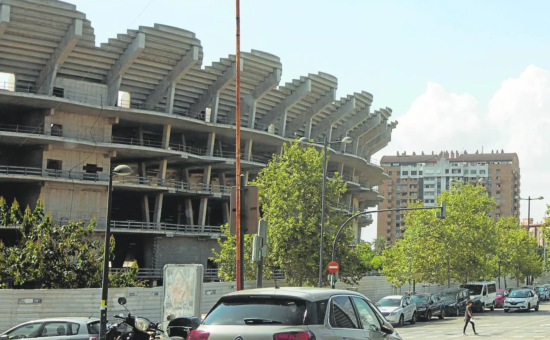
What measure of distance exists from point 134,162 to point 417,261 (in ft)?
90.4

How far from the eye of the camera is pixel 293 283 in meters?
40.4

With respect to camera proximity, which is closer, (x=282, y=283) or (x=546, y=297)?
(x=282, y=283)

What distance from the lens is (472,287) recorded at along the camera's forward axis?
46.4m

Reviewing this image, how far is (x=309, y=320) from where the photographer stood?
25.0 ft

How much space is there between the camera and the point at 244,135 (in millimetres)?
63194

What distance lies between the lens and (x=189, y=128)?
202ft

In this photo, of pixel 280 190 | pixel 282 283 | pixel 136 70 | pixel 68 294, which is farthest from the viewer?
pixel 136 70

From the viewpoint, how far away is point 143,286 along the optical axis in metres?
38.1

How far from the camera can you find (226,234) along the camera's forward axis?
155 feet

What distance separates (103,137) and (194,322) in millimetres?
44450

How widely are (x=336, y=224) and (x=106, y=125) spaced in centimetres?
2626

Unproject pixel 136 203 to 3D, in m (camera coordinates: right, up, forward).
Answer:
(-13.77, -3.31, 66.53)

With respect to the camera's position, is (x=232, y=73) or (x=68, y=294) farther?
(x=232, y=73)

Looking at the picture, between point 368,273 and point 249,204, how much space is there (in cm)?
6208

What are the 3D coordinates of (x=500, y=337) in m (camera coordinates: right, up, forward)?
(8.23, -6.12, 24.42)

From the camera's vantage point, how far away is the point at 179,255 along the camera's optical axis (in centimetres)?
6149

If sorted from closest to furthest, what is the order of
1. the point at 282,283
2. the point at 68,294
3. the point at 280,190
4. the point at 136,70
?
the point at 68,294 < the point at 280,190 < the point at 282,283 < the point at 136,70

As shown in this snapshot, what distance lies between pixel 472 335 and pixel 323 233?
11786mm

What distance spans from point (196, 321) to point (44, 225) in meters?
20.5

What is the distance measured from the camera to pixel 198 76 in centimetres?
5914

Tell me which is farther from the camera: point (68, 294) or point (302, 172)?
point (302, 172)

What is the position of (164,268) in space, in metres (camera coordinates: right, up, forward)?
(-3.78, -3.35, 22.75)
